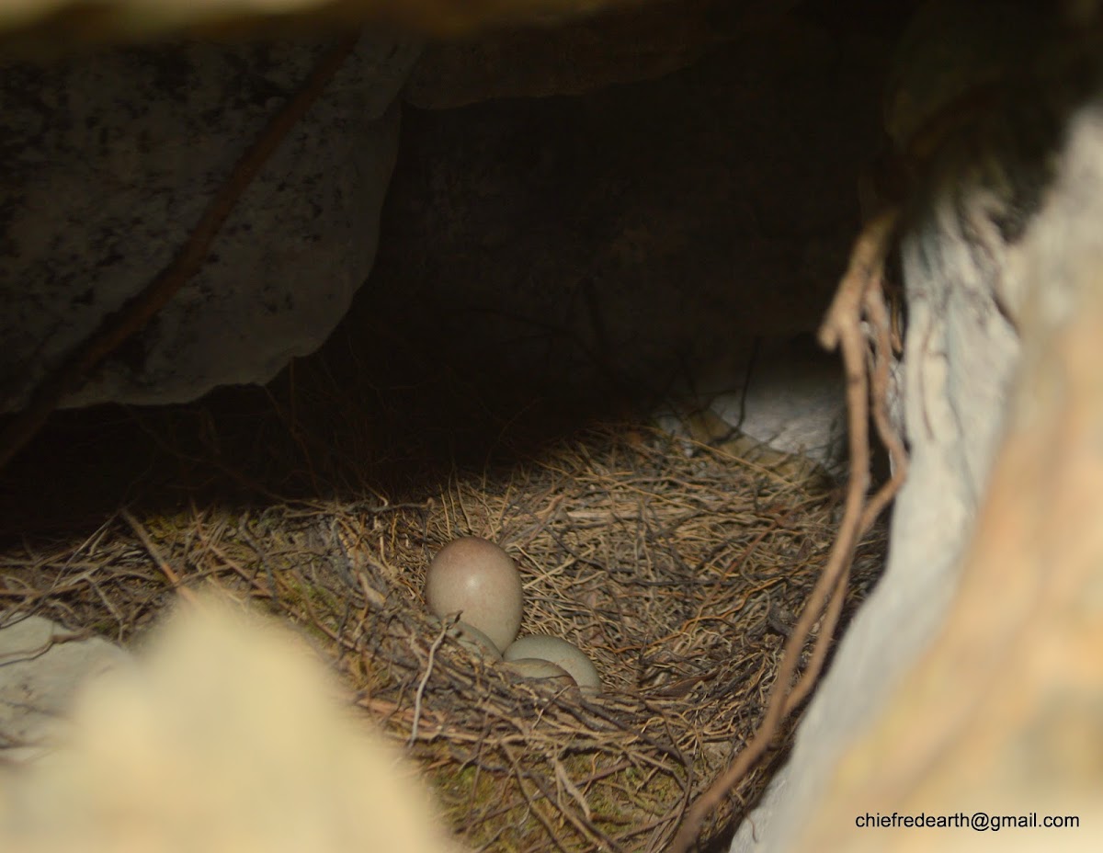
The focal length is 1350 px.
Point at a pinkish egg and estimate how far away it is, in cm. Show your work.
Pixel: (476, 588)
Opposite edges: (440, 550), (517, 636)
Span in the image = sqrt((517 - 440)^2 + (636 - 550)^2) = 115 px
Physical span: about 3.1 cm
Depth = focal length * physical span / span in the image = 1350 * 3.1 / 115 = 36.4 cm
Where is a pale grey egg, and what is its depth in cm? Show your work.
Pixel: (557, 658)
Opposite edges: (517, 642), (600, 676)
Span in the image = sqrt((600 - 517)^2 + (676 - 642)^2) = 90 px
Physical span: about 2.4 cm
Depth = focal length * physical span / span in the image = 1350 * 2.4 / 90 = 36.0 cm
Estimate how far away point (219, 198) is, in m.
0.31
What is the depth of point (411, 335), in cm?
42.9
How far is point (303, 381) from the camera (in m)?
0.39
